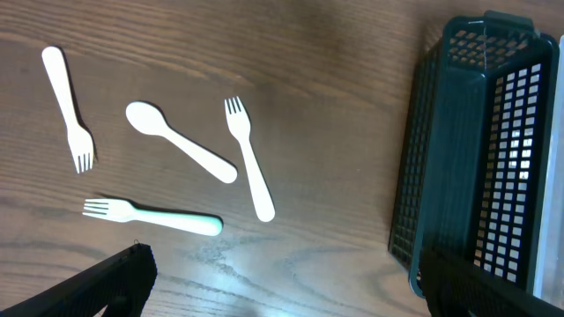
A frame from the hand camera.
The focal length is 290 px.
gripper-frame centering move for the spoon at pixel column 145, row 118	left 17.0 centimetres, down 3.8 centimetres
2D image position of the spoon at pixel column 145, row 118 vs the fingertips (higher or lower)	higher
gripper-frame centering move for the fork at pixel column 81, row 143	left 24.6 centimetres, down 6.3 centimetres
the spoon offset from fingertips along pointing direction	26.6 centimetres
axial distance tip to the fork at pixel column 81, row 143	24.6 centimetres
